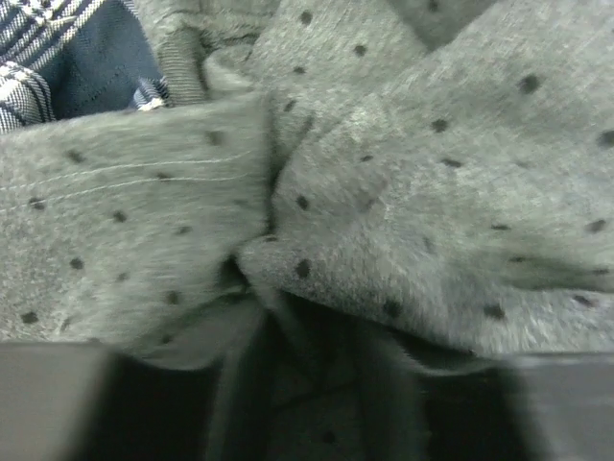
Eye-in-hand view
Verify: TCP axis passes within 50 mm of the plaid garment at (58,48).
no
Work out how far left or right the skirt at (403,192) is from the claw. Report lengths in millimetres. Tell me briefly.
Close to 25 mm right.
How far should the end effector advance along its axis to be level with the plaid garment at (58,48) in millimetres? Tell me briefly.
Still 70 mm.
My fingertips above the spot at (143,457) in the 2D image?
Yes.
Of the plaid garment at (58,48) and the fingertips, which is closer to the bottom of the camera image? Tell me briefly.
The fingertips are nearer the bottom of the camera image than the plaid garment at (58,48).
